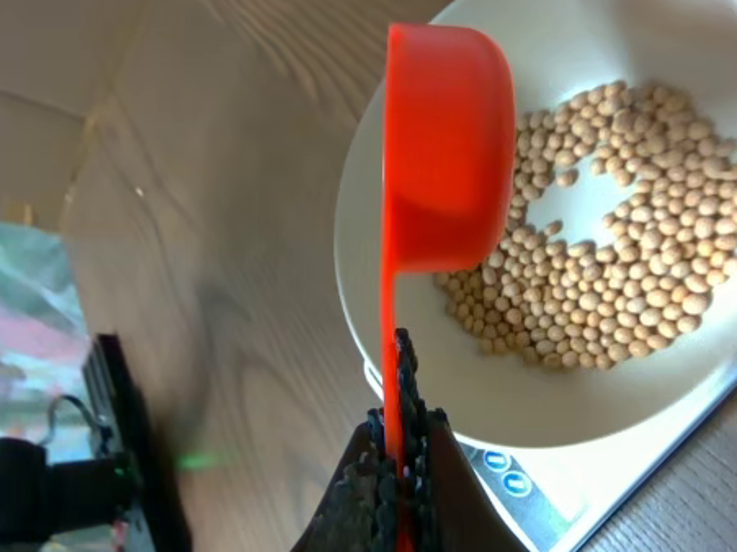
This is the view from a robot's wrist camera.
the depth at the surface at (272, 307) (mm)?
434
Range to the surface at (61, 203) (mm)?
901
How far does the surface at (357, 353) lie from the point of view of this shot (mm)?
358
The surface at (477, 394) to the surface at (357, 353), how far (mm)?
165
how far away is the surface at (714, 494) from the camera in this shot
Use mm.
205
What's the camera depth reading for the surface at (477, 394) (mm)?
201
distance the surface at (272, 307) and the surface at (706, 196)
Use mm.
324
